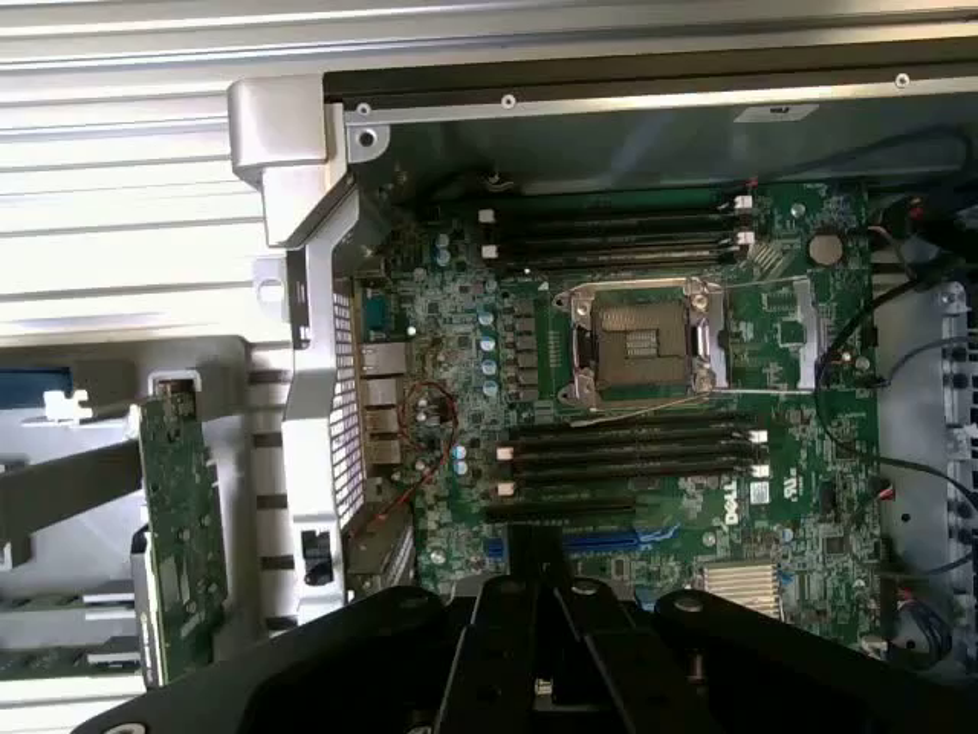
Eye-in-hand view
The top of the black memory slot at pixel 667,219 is 16 mm above the table.
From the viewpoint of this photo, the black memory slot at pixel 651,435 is 362 mm away.
